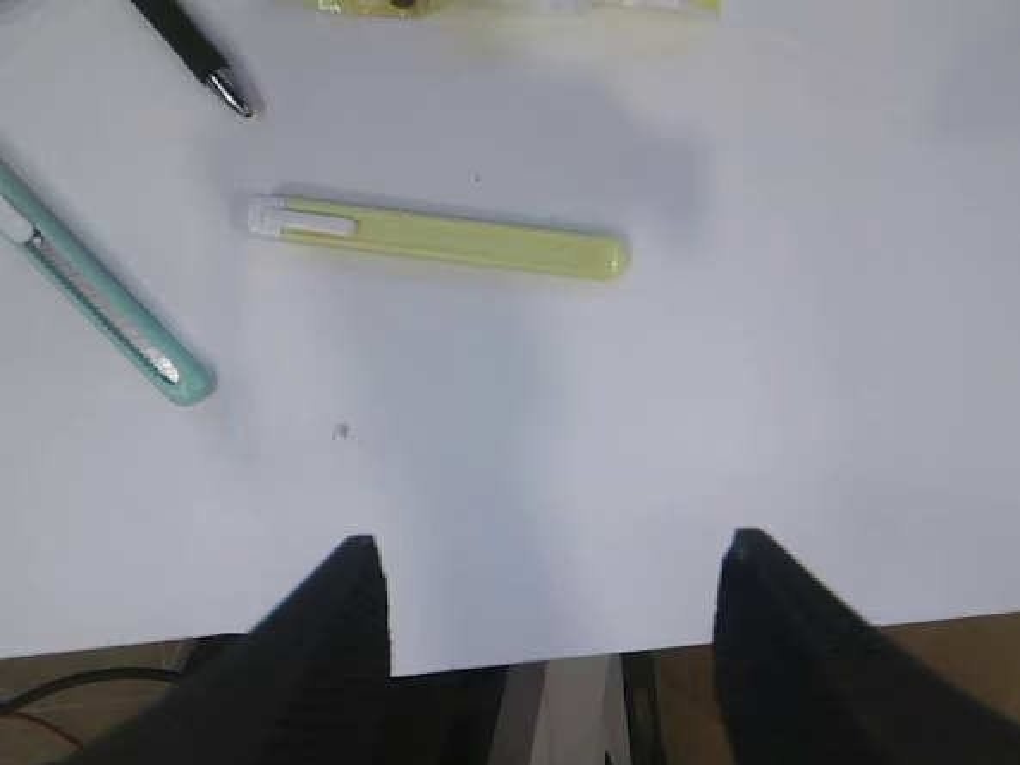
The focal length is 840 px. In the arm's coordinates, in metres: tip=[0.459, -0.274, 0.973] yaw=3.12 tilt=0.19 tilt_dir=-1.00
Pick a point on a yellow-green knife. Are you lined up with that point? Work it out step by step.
Yellow-green knife: at (444, 241)
Spot straight below the gripper: (590, 314)
Gap right in the image ≈ -0.050 m
Gap up in the image ≈ 0.026 m
Image right, in the arm's axes = (cos(yaw), sin(yaw)) = (cos(3.12), sin(3.12)) = (-1.000, 0.022)
Image up, in the arm's axes = (-sin(yaw), cos(yaw)) = (-0.022, -1.000)
Move = gap right × image right + gap up × image up = -0.050 × (-1.000, 0.022) + 0.026 × (-0.022, -1.000) = (0.049, -0.027) m
New position = tip + move = (0.459, -0.274) + (0.049, -0.027) = (0.508, -0.301) m
Length of the move = √(0.049² + (-0.027)²) = 0.056 m
Lined up (within 0.02 m)? 0.056 ≥ 0.02, so no
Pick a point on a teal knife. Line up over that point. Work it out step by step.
Teal knife: at (104, 293)
Spot straight below the gripper: (590, 314)
Gap right in the image ≈ -0.171 m
Gap up in the image ≈ 0.006 m
Image right, in the arm's axes = (cos(yaw), sin(yaw)) = (cos(3.12), sin(3.12)) = (-1.000, 0.022)
Image up, in the arm's axes = (-sin(yaw), cos(yaw)) = (-0.022, -1.000)
Move = gap right × image right + gap up × image up = -0.171 × (-1.000, 0.022) + 0.006 × (-0.022, -1.000) = (0.171, -0.010) m
New position = tip + move = (0.459, -0.274) + (0.171, -0.010) = (0.630, -0.284) m
Length of the move = √(0.171² + (-0.010)²) = 0.171 m
Already lined up (within 0.02 m)? 0.171 ≥ 0.02, so no
